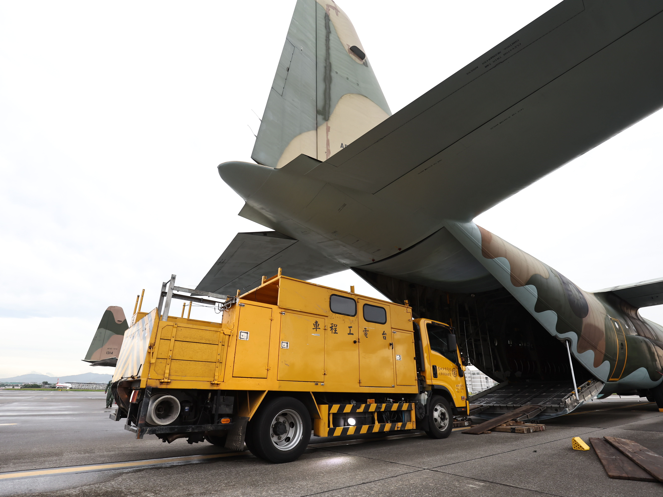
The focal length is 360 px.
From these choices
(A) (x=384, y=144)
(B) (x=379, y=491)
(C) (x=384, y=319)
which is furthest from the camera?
(C) (x=384, y=319)

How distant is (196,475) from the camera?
455 cm

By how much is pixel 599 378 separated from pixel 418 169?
993 centimetres

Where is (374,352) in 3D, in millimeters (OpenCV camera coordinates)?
(859, 2085, 7237)

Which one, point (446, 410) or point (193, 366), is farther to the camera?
point (446, 410)

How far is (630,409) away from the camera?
1625cm

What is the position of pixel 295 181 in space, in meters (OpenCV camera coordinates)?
(-0.75, -1.38, 7.49)

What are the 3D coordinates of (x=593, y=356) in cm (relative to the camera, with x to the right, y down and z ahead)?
(829, 341, 1134)

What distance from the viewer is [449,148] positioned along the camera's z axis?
6.72 meters

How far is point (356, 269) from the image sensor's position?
1241 cm

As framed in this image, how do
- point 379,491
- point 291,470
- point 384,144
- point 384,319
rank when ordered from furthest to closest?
point 384,319 → point 384,144 → point 291,470 → point 379,491

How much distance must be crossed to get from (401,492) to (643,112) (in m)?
7.24

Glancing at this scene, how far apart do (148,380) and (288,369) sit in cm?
208

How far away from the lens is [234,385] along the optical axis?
17.1ft

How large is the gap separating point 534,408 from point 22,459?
1145 centimetres

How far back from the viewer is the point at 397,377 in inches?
293

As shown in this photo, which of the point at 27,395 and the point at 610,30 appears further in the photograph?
the point at 27,395

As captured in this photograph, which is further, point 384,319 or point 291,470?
point 384,319

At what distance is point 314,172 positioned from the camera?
7285 millimetres

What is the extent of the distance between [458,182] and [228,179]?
16.0ft

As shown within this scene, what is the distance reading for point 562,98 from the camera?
597cm

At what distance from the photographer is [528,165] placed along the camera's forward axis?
7278 millimetres

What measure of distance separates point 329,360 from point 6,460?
495 cm
